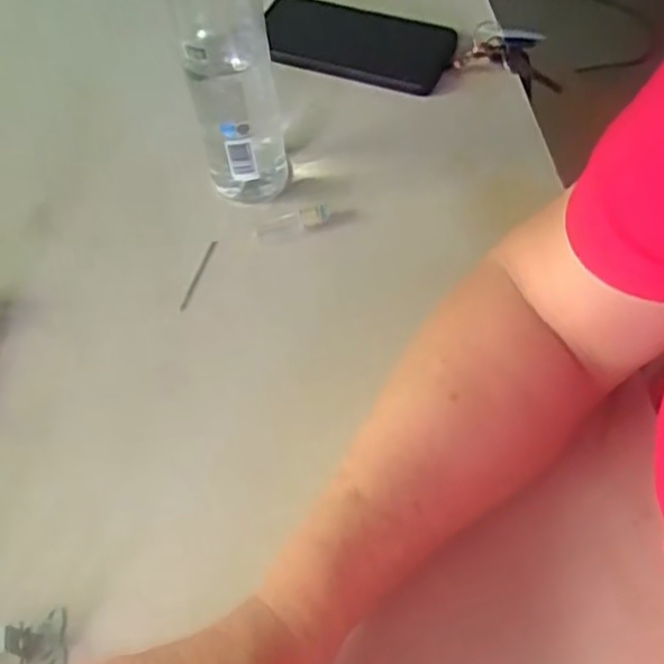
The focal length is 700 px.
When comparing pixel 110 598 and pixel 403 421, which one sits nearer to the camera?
pixel 403 421

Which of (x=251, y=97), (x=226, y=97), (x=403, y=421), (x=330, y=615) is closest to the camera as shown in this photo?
(x=330, y=615)

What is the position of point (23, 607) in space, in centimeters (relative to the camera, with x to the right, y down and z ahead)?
(-16.5, 14.7, 36.2)

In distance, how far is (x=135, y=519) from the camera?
0.388m

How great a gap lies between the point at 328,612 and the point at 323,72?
0.467 meters

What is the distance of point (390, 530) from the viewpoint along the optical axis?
0.991ft

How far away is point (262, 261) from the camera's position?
499 millimetres

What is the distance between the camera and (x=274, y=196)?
0.528 metres

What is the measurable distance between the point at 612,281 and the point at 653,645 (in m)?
0.180

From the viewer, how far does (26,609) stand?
1.185 feet

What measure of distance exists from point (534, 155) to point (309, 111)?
18.4 cm

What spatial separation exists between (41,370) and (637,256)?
0.356 meters

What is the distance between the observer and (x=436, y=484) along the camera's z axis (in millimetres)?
316

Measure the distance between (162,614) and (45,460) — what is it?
0.396 feet

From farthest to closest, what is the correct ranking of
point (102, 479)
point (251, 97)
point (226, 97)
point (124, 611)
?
point (251, 97) → point (226, 97) → point (102, 479) → point (124, 611)

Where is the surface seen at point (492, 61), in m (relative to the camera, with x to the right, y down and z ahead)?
(0.132, -0.219, 0.596)

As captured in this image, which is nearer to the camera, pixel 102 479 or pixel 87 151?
pixel 102 479

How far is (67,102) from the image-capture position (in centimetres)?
62.8

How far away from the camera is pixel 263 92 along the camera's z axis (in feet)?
1.642

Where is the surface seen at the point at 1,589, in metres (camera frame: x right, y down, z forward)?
(-0.179, 0.140, 0.368)

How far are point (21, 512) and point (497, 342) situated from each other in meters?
0.280

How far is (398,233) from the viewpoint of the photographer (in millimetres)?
511

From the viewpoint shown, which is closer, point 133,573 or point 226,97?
point 133,573
